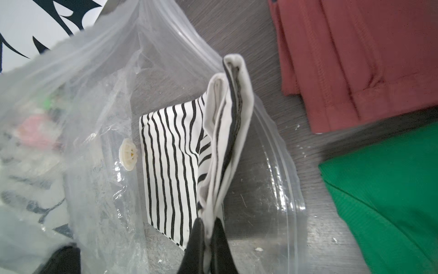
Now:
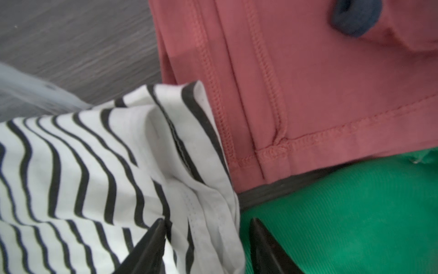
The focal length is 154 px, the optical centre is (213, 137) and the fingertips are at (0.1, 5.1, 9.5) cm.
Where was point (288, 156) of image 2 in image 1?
[385, 95]
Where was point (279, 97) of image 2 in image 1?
[374, 50]
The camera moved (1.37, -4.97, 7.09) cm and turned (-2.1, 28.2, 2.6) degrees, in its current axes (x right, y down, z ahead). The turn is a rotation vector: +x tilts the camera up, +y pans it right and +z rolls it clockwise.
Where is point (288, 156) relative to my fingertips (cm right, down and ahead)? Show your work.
In image 1: (385, 95)
Lens distortion: small, but non-square pixels can throw off triangulation
Estimated depth ≈ 9.2 cm
Right of the camera = (x - centre x) · depth / focal length = (288 - 213) · 9.2 / 154 = 4.5 cm
Down from the camera = (y - centre y) · depth / focal length = (156 - 137) · 9.2 / 154 = 1.1 cm
Offset = (right, down, depth) - fingertips = (4.5, 1.1, 9.2) - (0.1, 5.1, 9.5) = (4.4, -4.0, -0.3) cm
Between the fingers? no
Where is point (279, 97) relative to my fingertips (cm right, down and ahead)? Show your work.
In image 1: (374, 50)
Lens distortion: small, but non-square pixels can throw off triangulation
Estimated depth ≈ 8.5 cm
Right of the camera = (x - centre x) · depth / focal length = (279 - 213) · 8.5 / 154 = 3.6 cm
Down from the camera = (y - centre y) · depth / focal length = (97 - 137) · 8.5 / 154 = -2.2 cm
Offset = (right, down, depth) - fingertips = (3.6, -2.2, 8.5) - (0.1, 5.1, 9.5) = (3.5, -7.3, -1.0) cm
Between the fingers? no
